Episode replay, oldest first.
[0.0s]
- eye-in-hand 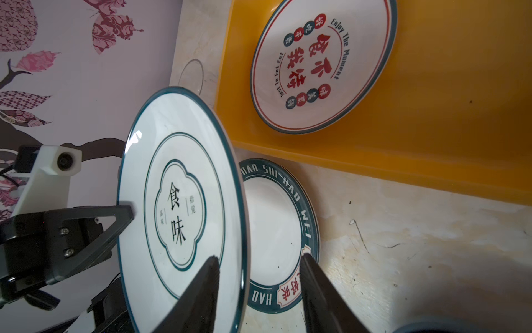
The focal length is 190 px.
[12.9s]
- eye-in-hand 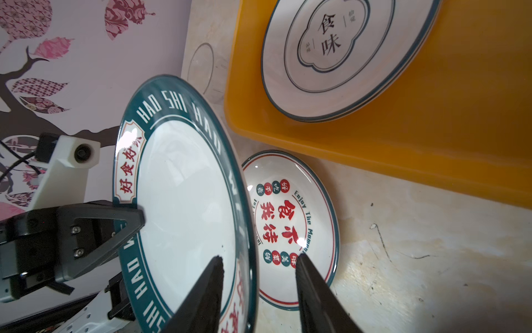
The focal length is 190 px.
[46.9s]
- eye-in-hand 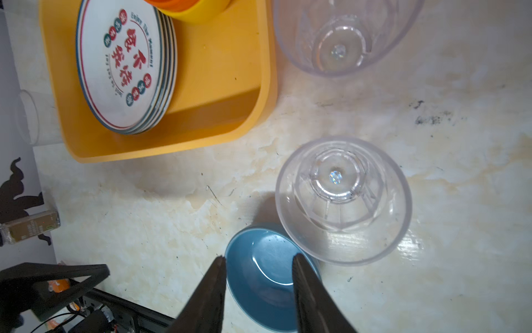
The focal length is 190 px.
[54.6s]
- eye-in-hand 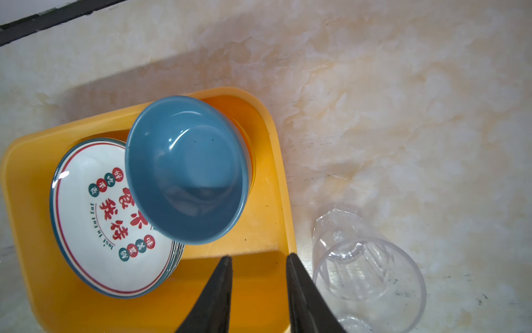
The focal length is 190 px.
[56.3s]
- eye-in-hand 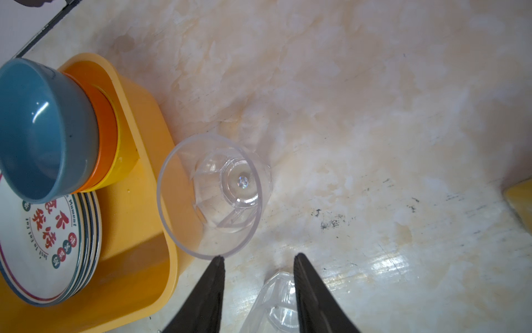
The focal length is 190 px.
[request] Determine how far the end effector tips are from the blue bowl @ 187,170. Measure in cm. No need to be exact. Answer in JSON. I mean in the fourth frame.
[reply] {"answer_cm": 13}
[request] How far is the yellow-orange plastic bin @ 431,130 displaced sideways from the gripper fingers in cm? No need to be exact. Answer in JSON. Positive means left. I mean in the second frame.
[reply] {"left_cm": -16}
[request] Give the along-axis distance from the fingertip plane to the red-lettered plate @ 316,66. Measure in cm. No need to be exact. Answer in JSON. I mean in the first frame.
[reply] {"answer_cm": 21}
